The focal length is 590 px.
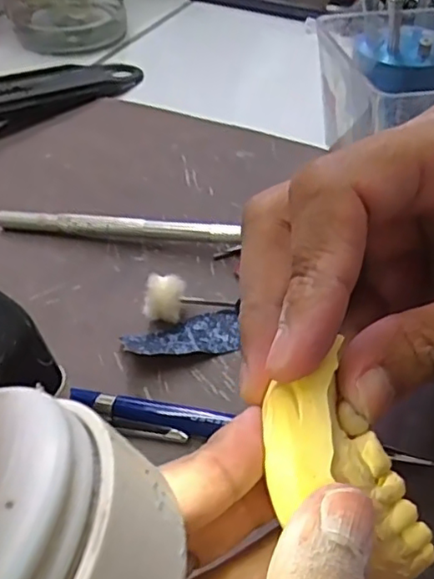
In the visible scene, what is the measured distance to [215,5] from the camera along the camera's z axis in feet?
1.632

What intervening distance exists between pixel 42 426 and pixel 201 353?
155 mm

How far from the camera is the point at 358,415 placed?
0.132m

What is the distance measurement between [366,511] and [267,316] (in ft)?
0.176

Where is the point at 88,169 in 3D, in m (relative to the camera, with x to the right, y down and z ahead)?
(-0.061, -0.057, 0.331)

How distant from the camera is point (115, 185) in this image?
321 millimetres

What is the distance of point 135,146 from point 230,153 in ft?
0.167

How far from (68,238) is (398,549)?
208 millimetres

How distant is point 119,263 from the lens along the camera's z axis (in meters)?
0.274

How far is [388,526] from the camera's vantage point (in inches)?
5.00

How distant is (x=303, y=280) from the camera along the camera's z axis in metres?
0.131

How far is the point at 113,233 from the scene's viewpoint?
28.0cm

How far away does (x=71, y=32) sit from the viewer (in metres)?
0.447

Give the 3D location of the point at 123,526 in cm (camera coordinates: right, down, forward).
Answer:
(-1.0, 2.6, 6.3)

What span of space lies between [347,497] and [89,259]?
0.614 ft

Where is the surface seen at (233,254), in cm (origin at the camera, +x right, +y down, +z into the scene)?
(0.9, -1.3, 26.9)

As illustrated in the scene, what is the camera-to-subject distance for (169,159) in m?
0.336
